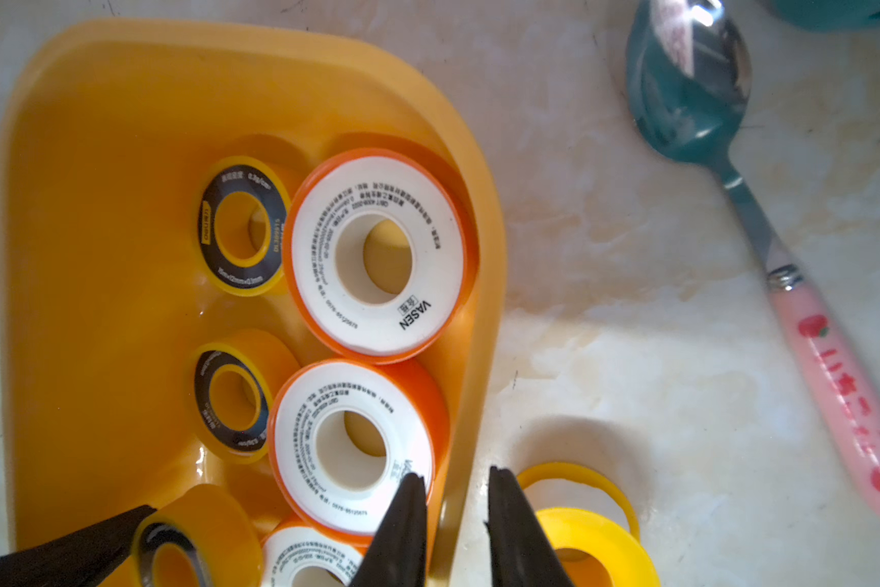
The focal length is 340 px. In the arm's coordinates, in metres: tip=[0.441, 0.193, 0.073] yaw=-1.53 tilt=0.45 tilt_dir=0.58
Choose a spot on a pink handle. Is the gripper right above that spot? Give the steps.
Pink handle: at (812, 328)
Where the gripper would land: (460, 492)
Error right in the picture ~ 0.106 m
Error up in the picture ~ 0.041 m
Picture right, in the arm's axes = (cos(yaw), sin(yaw)) = (cos(-1.53), sin(-1.53)) = (0.041, -0.999)
Picture up, in the arm's axes = (-sin(yaw), cos(yaw)) = (0.999, 0.041)
Move = error right * picture right + error up * picture up = 0.106 * (0.041, -0.999) + 0.041 * (0.999, 0.041) = (0.045, -0.104) m
New position = tip + move = (0.441, 0.193) + (0.045, -0.104) = (0.486, 0.089) m
Distance to move = sqrt(0.045**2 + (-0.104)**2) = 0.113 m
Lined up (within 0.02 m)? 0.113 >= 0.02, so no
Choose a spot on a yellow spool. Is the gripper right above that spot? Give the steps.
Yellow spool: at (198, 562)
Where the gripper would land: (460, 492)
Error right in the picture ~ -0.109 m
Error up in the picture ~ -0.053 m
Picture right, in the arm's axes = (cos(yaw), sin(yaw)) = (cos(-1.53), sin(-1.53)) = (0.041, -0.999)
Picture up, in the arm's axes = (-sin(yaw), cos(yaw)) = (0.999, 0.041)
Move = error right * picture right + error up * picture up = -0.109 * (0.041, -0.999) + (-0.053) * (0.999, 0.041) = (-0.057, 0.107) m
New position = tip + move = (0.441, 0.193) + (-0.057, 0.107) = (0.384, 0.300) m
Distance to move = sqrt((-0.057)**2 + 0.107**2) = 0.121 m
Lined up (within 0.02 m)? 0.121 >= 0.02, so no
